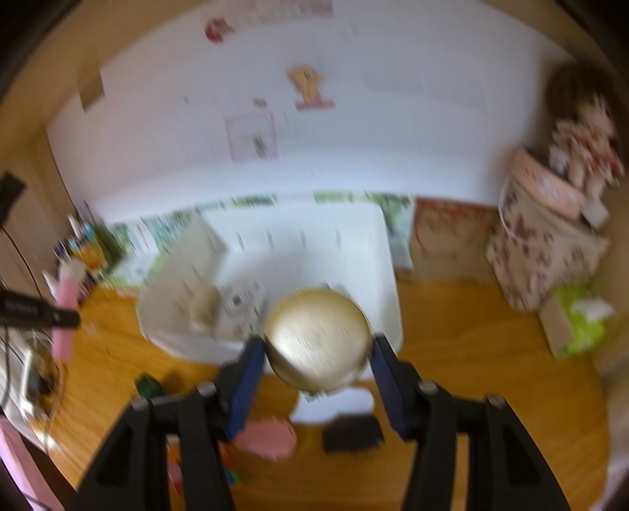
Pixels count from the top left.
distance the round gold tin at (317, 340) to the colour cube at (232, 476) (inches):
7.9
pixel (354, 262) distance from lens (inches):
15.2
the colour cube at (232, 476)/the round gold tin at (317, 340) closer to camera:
round gold tin
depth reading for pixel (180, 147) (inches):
11.6
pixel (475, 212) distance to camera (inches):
13.1
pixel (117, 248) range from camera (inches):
18.6
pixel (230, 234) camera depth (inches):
16.3
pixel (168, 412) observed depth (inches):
2.5
